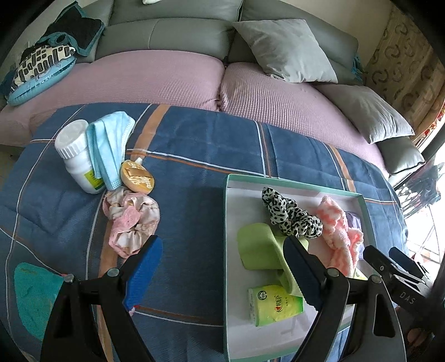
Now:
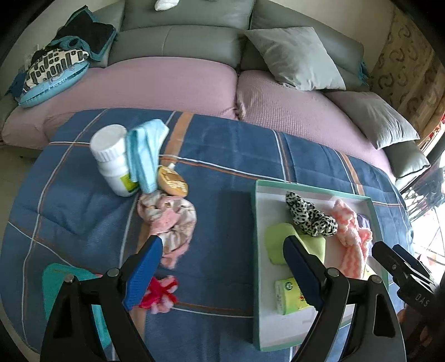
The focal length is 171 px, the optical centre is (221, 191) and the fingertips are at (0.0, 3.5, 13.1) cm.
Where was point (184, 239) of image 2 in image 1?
[146, 239]
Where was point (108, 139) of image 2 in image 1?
[71, 135]
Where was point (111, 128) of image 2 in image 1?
[76, 124]
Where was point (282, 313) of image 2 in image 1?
[255, 324]
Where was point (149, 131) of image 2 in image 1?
[108, 124]
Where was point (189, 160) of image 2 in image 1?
[159, 154]
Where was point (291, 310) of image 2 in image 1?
[265, 322]
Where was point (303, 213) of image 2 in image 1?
[281, 212]
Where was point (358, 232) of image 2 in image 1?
[347, 233]
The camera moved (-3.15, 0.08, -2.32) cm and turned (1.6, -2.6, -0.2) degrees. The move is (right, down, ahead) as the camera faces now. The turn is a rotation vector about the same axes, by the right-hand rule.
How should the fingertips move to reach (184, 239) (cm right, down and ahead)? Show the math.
Same point in image 1: (146, 239)
Lens distortion: too large to triangulate
Depth by eye ≈ 19.5 cm
Right of the camera ≈ -4.4 cm
Down from the camera ≈ 5.7 cm
Offset = (right, down, depth) - fingertips = (-4.4, 5.7, 19.5) - (0.0, 3.5, 13.1) = (-4.4, 2.2, 6.4) cm
Would the fingertips close on that exact spot? no
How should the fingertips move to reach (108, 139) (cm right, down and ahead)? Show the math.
Same point in image 1: (71, 135)
Lens distortion: too large to triangulate
Depth by eye ≈ 16.0 cm
Right of the camera ≈ -13.2 cm
Down from the camera ≈ -6.0 cm
Offset = (right, down, depth) - fingertips = (-13.2, -6.0, 16.0) - (0.0, 3.5, 13.1) = (-13.2, -9.5, 2.9) cm
Would the fingertips close on that exact spot? no
